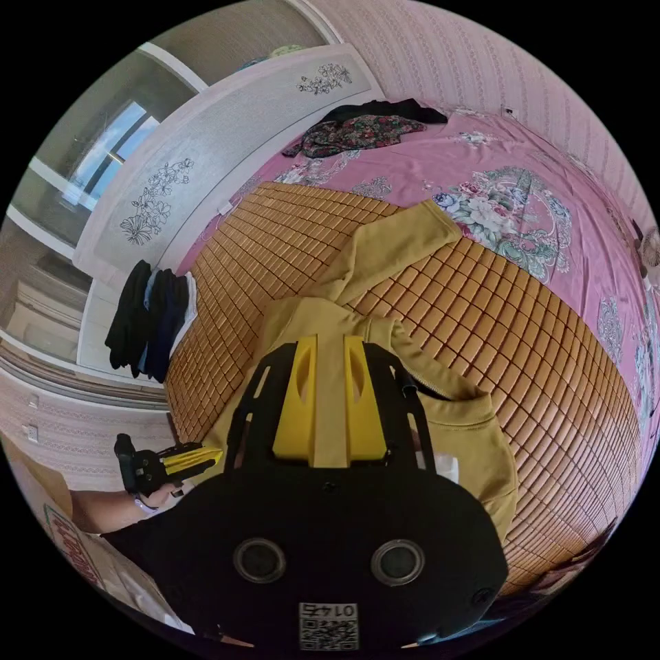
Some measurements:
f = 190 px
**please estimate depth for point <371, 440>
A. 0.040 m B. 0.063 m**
B

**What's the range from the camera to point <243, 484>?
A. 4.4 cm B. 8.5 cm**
A

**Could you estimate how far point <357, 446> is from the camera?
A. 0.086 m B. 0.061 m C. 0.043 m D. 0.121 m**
B

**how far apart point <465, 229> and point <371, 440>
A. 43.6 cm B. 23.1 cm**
A

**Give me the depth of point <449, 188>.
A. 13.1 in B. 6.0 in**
A

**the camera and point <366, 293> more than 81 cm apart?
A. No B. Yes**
A

